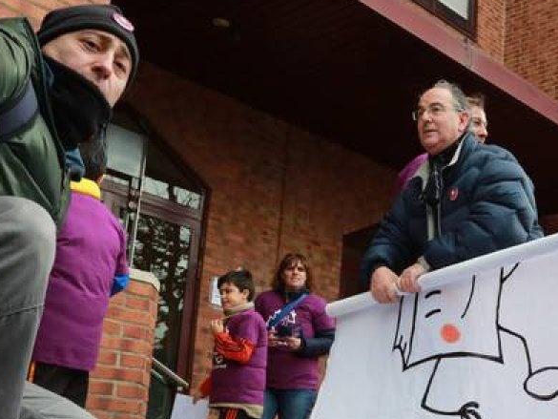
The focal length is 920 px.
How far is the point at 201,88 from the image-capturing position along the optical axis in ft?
32.9

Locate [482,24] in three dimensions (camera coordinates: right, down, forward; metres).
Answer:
(3.07, -2.80, 13.76)

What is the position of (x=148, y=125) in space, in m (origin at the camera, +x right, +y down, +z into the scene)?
(-1.33, -0.86, 9.49)

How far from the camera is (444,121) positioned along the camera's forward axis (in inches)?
159

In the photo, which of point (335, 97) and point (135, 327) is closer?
point (135, 327)

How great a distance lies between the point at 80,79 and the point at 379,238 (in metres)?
2.07

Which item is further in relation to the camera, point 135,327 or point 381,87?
point 381,87

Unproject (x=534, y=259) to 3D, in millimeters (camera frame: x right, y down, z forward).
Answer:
(932, 181, 3317)

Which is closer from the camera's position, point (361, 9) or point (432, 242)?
point (432, 242)

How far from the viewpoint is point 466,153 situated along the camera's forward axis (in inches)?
158

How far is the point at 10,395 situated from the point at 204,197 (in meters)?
8.11

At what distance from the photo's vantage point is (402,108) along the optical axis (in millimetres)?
9962

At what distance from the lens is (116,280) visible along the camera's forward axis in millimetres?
4505

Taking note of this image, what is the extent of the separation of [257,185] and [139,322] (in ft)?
15.9

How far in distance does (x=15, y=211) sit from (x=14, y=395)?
1.25 ft

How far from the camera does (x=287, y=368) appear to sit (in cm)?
705

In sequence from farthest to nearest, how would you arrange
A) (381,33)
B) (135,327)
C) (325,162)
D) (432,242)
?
(325,162), (381,33), (135,327), (432,242)

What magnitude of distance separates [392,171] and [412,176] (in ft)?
25.7

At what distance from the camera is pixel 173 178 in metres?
9.80

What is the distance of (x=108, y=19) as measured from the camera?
101 inches

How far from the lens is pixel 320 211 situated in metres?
11.0

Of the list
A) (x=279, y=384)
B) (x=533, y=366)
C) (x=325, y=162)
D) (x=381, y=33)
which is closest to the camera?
(x=533, y=366)

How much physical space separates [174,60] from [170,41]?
1.49 ft
